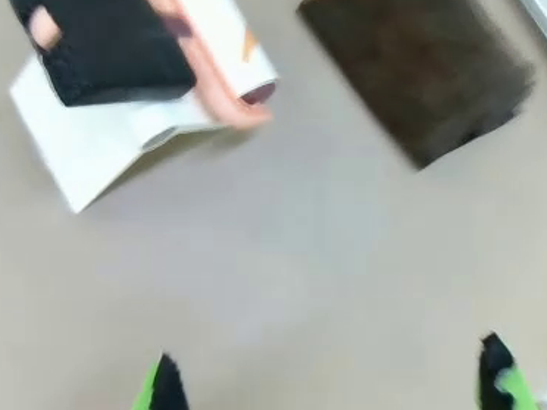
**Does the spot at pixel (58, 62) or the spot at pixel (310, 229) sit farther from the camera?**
spot at pixel (310, 229)

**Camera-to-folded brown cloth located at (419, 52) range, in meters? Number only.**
0.413

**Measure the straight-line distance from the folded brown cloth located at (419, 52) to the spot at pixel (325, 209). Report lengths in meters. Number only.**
0.154

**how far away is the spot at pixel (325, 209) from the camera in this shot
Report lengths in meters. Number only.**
0.386

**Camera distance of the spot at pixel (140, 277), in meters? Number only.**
0.348

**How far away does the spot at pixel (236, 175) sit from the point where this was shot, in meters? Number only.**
0.374

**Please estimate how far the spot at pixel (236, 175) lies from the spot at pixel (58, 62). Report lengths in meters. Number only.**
0.181

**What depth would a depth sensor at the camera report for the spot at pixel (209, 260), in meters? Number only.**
0.361

